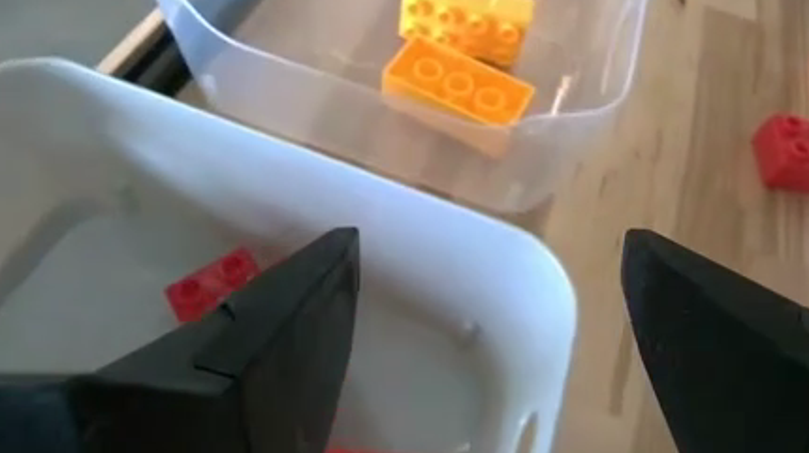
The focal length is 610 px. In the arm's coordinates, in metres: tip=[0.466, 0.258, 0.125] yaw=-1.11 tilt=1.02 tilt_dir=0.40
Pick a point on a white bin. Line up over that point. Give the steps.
White bin: pixel (403, 217)
Spot straight below the gripper: (443, 438)
Offset right in the image ≈ -0.018 m
Offset up in the image ≈ 0.047 m
Image right, in the arm's axes = (cos(yaw), sin(yaw)) = (cos(-1.11), sin(-1.11)) = (0.445, -0.896)
Image up, in the arm's axes = (-sin(yaw), cos(yaw)) = (0.896, 0.445)
Move = offset right × image right + offset up × image up = -0.018 × (0.445, -0.896) + 0.047 × (0.896, 0.445) = (0.034, 0.037) m
Target = tip + move = (0.466, 0.258) + (0.034, 0.037) = (0.500, 0.295) m
Distance to move = √(0.034² + 0.037²) = 0.050 m
Already lined up (within 0.02 m)? 0.050 ≥ 0.02, so no
